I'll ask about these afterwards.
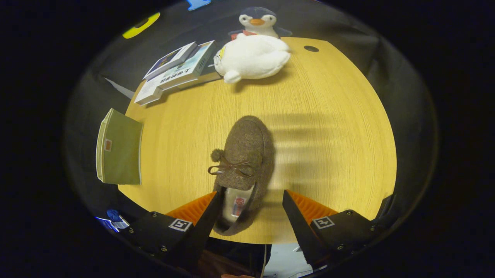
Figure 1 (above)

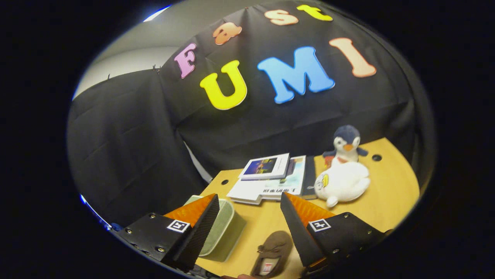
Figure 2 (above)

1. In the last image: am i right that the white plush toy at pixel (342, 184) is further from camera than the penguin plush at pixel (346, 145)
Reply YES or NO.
NO
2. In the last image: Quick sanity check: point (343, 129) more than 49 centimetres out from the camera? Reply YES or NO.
NO
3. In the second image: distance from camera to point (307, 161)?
Looking through the camera, point (307, 161) is about 54.8 centimetres away.
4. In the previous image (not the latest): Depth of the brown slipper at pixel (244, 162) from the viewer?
From the lens, the brown slipper at pixel (244, 162) is about 17.2 centimetres away.
